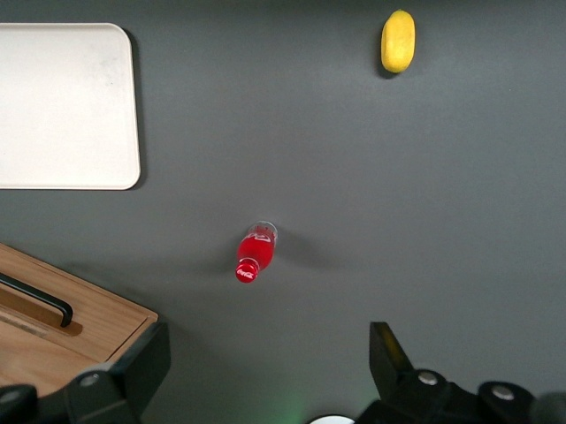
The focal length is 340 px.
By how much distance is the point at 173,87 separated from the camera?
569 mm

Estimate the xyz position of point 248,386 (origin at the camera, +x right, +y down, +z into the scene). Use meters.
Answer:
(-0.075, 0.345, 0.670)

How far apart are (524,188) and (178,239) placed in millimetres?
620

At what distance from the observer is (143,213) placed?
0.614m

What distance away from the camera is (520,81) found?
549mm

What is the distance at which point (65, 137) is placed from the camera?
589mm

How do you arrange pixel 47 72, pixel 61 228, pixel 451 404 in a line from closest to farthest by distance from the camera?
1. pixel 451 404
2. pixel 47 72
3. pixel 61 228

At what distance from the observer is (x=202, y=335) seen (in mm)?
653

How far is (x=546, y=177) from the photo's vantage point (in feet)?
1.909

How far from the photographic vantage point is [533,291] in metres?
0.623

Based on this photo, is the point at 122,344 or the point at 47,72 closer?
the point at 122,344

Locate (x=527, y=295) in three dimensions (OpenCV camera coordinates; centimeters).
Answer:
(44.6, 15.4, 62.5)

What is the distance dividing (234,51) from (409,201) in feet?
1.278

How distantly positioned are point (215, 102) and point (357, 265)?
1.244 feet

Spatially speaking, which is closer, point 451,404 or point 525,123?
point 451,404

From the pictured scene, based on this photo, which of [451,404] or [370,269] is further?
[370,269]

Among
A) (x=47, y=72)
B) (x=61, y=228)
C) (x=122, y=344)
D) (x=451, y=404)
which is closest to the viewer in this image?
(x=451, y=404)

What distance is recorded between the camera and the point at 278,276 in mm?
625

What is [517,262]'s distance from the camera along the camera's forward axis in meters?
0.613

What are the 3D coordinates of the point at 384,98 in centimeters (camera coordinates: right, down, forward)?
(16.1, -18.9, 56.3)

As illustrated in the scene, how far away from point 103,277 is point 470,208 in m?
0.684

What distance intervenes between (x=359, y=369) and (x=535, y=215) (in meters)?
0.427

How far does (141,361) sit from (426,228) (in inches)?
22.44
